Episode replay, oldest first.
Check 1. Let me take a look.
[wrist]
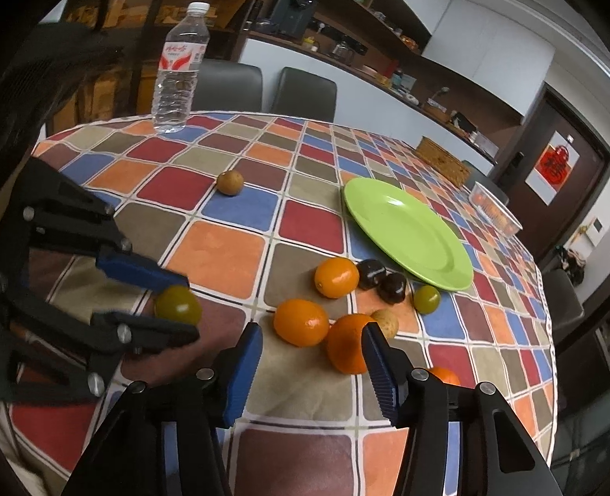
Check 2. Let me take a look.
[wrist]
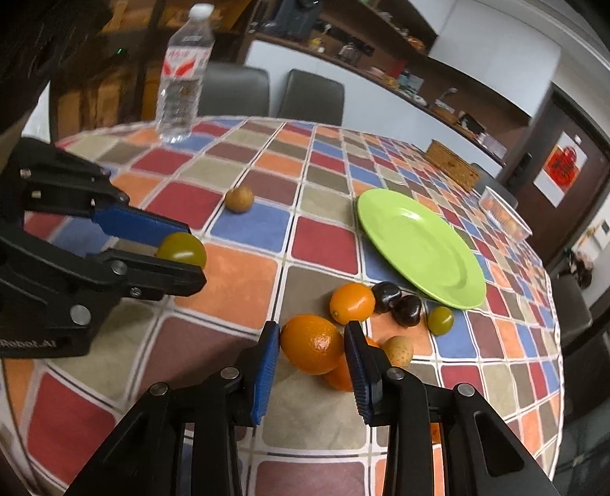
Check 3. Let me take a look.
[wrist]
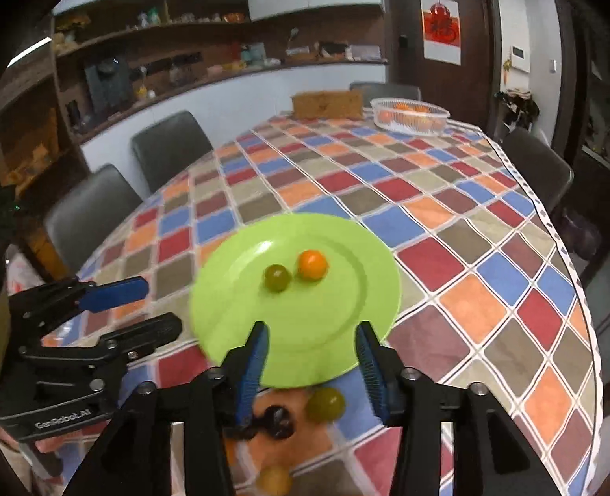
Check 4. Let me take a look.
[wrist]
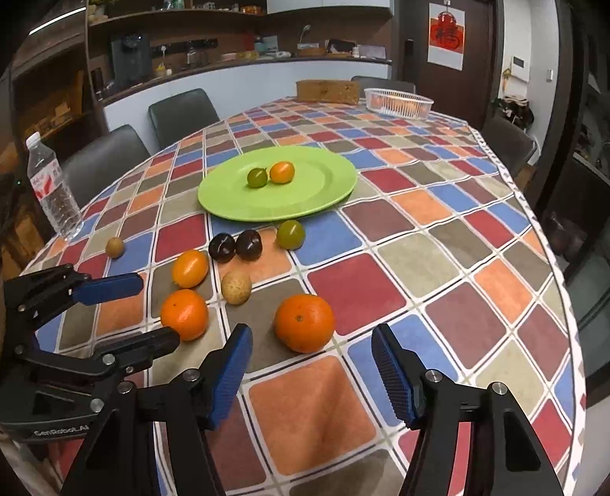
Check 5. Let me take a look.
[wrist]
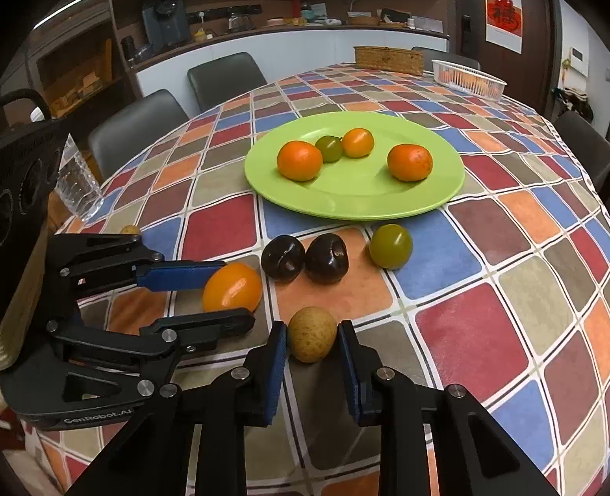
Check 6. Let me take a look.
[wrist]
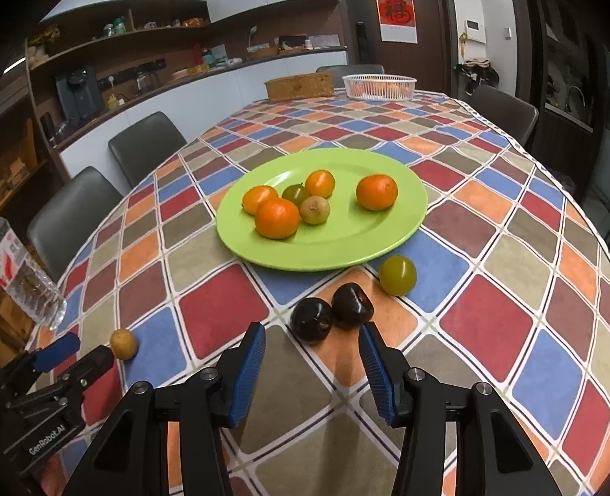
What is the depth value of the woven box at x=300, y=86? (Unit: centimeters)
77 cm.
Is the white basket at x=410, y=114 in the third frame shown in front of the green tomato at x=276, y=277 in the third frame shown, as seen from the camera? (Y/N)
N.
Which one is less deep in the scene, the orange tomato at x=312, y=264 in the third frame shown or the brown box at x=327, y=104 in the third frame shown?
The orange tomato.
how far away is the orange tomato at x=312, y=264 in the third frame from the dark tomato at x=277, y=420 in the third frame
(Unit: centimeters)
15 cm.
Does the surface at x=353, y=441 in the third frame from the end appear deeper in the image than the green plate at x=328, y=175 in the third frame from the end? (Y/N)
N.
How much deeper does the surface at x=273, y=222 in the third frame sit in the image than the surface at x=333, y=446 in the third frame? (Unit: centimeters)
18 cm.
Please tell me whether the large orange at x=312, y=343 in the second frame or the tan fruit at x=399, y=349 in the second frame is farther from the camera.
The tan fruit.
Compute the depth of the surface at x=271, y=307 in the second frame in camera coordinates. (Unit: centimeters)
17 cm.
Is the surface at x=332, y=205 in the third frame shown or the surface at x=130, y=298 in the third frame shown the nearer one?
The surface at x=130, y=298 in the third frame shown.
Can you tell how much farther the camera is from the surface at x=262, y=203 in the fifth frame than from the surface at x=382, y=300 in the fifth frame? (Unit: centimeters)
7 cm.
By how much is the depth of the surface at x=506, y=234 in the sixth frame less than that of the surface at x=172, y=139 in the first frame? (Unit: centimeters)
11 cm.
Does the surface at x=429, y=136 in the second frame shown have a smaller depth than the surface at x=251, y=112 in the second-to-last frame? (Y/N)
N.
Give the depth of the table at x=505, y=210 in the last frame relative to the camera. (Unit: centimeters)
21 cm.
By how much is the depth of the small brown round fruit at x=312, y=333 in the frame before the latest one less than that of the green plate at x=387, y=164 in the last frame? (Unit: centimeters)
16 cm.
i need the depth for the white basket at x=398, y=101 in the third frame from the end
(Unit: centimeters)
66 cm.
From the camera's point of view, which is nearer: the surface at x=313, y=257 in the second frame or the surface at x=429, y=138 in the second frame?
The surface at x=313, y=257 in the second frame.
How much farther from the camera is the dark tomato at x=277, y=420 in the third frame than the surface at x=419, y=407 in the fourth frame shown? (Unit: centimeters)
8 cm.
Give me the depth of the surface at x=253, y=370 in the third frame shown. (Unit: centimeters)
9 cm.
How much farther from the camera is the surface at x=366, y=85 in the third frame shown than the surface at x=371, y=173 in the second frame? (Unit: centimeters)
52 cm.
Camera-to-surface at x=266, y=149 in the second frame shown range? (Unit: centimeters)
38 cm.
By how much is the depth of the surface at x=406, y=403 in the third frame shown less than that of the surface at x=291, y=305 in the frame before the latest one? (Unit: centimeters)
8 cm.
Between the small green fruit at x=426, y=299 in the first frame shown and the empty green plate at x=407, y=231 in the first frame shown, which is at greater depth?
The empty green plate.
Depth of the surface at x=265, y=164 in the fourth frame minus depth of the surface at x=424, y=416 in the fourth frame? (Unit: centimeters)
32 cm.
